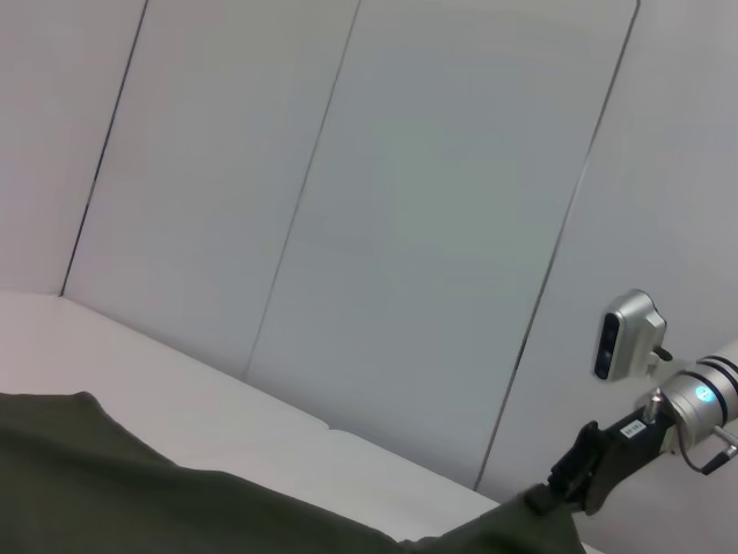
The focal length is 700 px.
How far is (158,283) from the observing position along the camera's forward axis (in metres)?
1.109

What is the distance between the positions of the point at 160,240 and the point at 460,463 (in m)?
0.573

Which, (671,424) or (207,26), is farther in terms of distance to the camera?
(207,26)

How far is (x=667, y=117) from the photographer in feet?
2.774

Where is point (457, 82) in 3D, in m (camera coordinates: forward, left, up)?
(0.950, -0.117, 0.260)

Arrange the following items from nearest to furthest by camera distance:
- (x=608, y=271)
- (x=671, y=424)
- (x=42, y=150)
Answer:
(x=671, y=424)
(x=608, y=271)
(x=42, y=150)

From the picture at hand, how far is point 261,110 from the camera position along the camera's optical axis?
1.062 metres

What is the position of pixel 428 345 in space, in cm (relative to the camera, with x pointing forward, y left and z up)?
(93.5, -7.8, -9.2)

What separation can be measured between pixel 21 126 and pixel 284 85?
1.248 feet

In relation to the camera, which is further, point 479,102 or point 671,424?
point 479,102

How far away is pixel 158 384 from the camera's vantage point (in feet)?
2.898

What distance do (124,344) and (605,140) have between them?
702mm

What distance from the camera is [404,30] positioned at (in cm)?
98.5

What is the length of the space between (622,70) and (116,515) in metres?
0.741

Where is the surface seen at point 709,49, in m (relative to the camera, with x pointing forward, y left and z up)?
(0.835, -0.396, 0.265)

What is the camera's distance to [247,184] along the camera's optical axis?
106.2 cm

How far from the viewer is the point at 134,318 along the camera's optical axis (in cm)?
112.0

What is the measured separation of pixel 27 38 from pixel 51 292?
0.396 m

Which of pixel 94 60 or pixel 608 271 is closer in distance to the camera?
pixel 608 271

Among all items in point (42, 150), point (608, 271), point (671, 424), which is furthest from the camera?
point (42, 150)

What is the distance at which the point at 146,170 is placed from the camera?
3.697 feet

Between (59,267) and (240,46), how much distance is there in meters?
0.459

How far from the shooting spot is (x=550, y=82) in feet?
2.961
